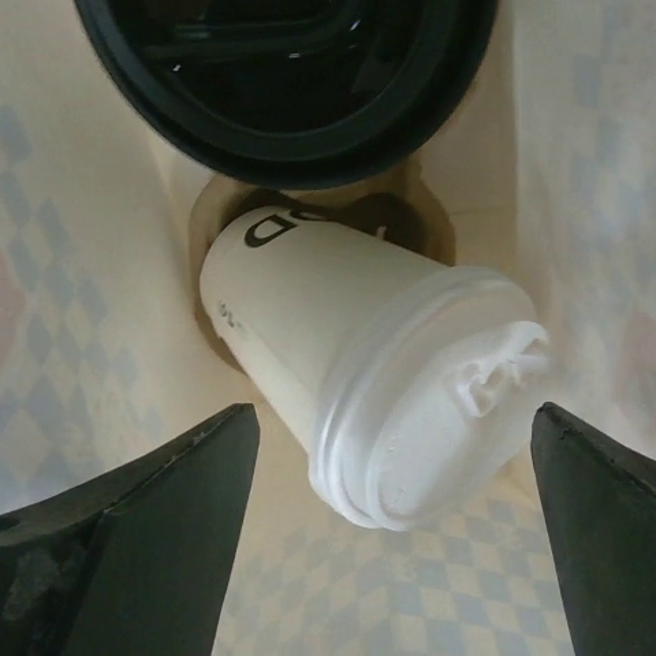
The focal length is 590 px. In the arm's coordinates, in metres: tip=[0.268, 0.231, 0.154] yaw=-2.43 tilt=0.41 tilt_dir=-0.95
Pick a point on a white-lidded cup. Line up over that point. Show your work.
White-lidded cup: pixel (387, 342)
Going straight down, the gripper lands at: (390, 367)
Gap right in the image: about 0.000 m
Gap up in the image: about 0.006 m
Image right, in the arm's axes = (cos(yaw), sin(yaw)) = (cos(-2.43), sin(-2.43)) = (-0.757, -0.653)
Image up, in the arm's axes = (-sin(yaw), cos(yaw)) = (0.653, -0.757)
Move = gap right * image right + gap up * image up = 0.000 * (-0.757, -0.653) + 0.006 * (0.653, -0.757) = (0.004, -0.005) m
Goal = tip + move = (0.268, 0.231) + (0.004, -0.005) = (0.272, 0.226) m
Distance to move = sqrt(0.004^2 + (-0.005)^2) = 0.006 m
Lined up before moving (within 0.02 m)? 0.006 < 0.02, so yes
